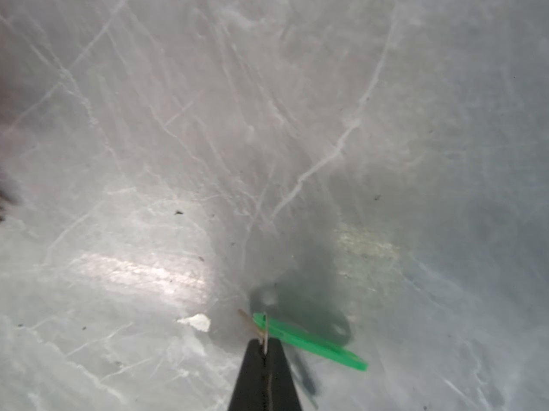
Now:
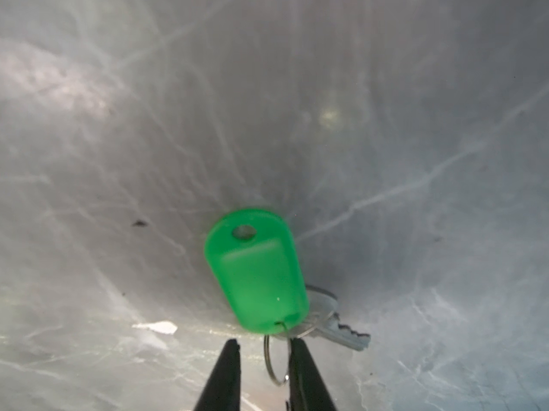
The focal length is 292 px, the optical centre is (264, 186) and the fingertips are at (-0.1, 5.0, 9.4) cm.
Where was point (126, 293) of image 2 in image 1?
[172, 280]
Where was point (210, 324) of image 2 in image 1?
[234, 317]
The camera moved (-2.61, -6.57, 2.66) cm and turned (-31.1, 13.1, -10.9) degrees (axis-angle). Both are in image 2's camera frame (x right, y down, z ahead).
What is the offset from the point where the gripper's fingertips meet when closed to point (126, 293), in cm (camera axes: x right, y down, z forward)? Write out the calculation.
Same point in image 1: (172, 280)
Lens distortion: small
Corrected for the turn = (172, 280) rotated by (31.1, -13.1, 10.9) degrees = (89, 90)
Parallax in y = 90 − 293 = -203 px
Pixels from centre = 90 − 186 = -96 px
Depth = (focal length × move down − pixels from centre × move ahead) ÷ parallax = (292 × (-6.57) − (-96) × 2.66) ÷ (-203) = (-1918.44 − (-255.36)) ÷ (-203) = -1663.08 ÷ (-203) = 8.2 cm
Right of the camera ≈ -3.9 cm
Down from the camera ≈ 2.8 cm
Offset = (right, down, depth) − fingertips = (-3.9, 2.8, 8.2) − (-0.1, 5.0, 9.4) = (-3.8, -2.2, -1.2) cm
Between the fingers? no
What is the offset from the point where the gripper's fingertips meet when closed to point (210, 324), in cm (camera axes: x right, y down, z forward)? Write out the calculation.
Same point in image 1: (234, 317)
Lens distortion: small
Corrected for the turn = (234, 317) rotated by (31.1, -13.1, 10.9) degrees = (159, 139)
Parallax in y = 139 − 324 = -185 px
Pixels from centre = 139 − 186 = -47 px
Depth = (focal length × move down − pixels from centre × move ahead) ÷ parallax = (292 × (-6.57) − (-47) × 2.66) ÷ (-185) = (-1918.44 − (-125.02)) ÷ (-185) = -1793.42 ÷ (-185) = 9.7 cm
Right of the camera ≈ -1.8 cm
Down from the camera ≈ 4.3 cm
Offset = (right, down, depth) − fingertips = (-1.8, 4.3, 9.7) − (-0.1, 5.0, 9.4) = (-1.7, -0.7, 0.3) cm
Between the fingers? maybe
